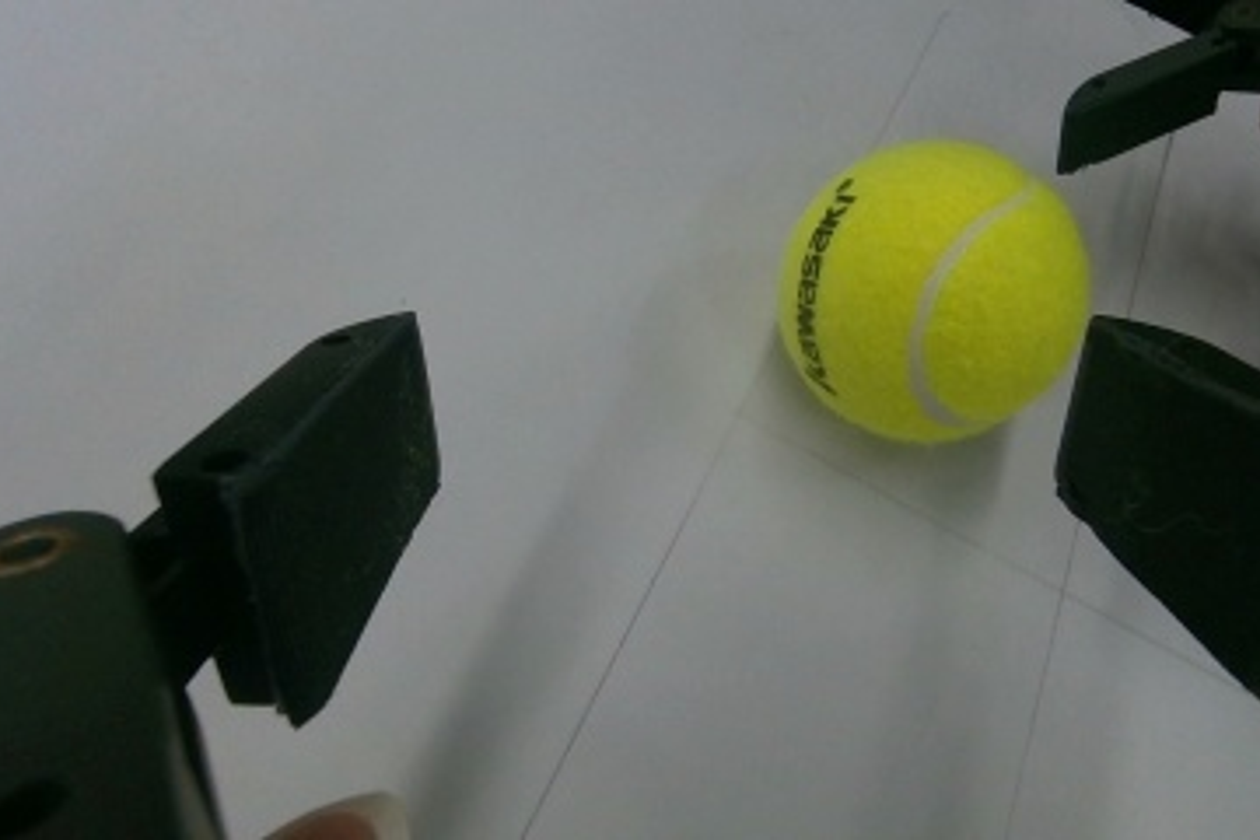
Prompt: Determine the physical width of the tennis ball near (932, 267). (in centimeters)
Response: Looks like 6.2cm.

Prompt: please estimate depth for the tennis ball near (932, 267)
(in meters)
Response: Its depth is about 0.143m.

